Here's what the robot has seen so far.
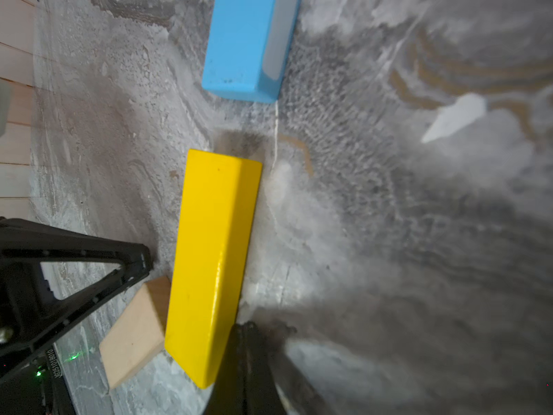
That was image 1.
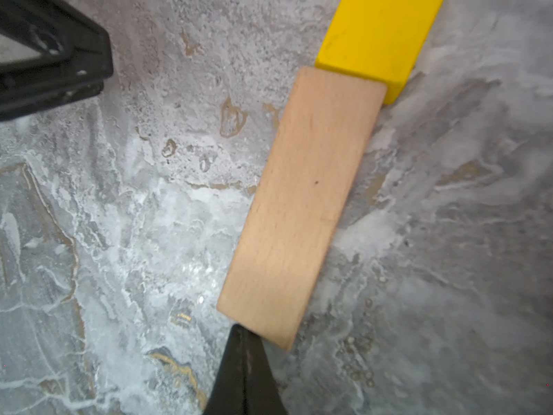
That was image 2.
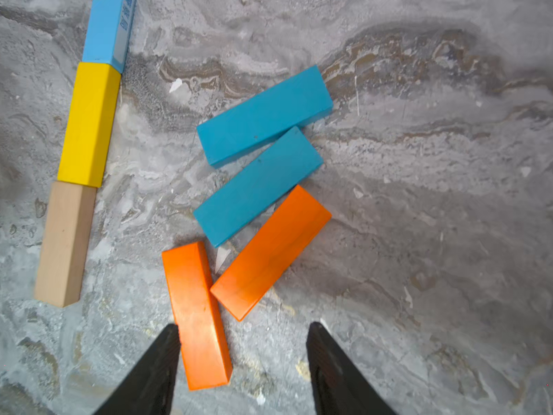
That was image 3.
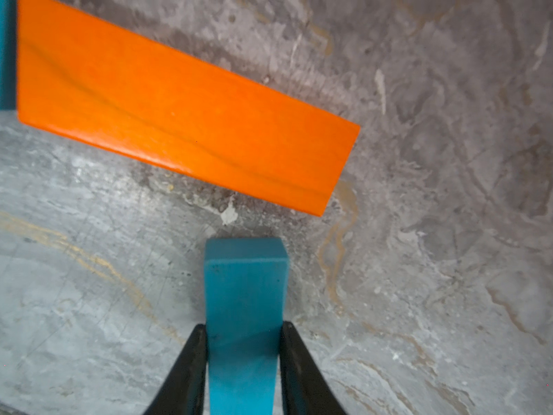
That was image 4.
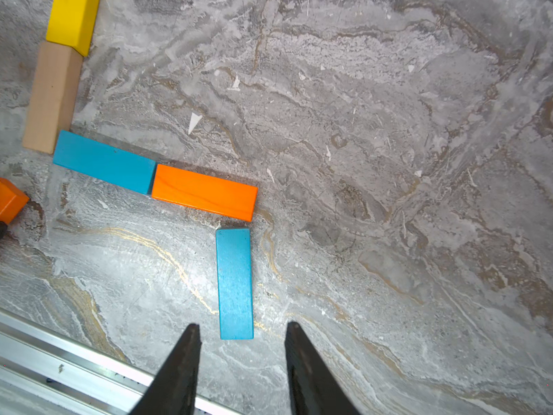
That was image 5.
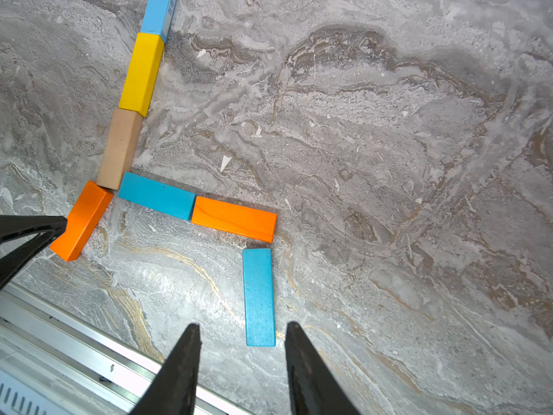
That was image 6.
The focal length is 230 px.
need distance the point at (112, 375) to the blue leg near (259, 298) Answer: 0.190m.
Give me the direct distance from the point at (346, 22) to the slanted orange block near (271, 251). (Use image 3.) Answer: 0.160m.
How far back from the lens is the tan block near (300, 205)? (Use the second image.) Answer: 0.081m.
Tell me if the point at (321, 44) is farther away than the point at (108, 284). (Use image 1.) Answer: No.
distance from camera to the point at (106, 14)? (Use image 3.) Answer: 0.166m.
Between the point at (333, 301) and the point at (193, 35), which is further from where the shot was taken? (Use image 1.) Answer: The point at (193, 35).
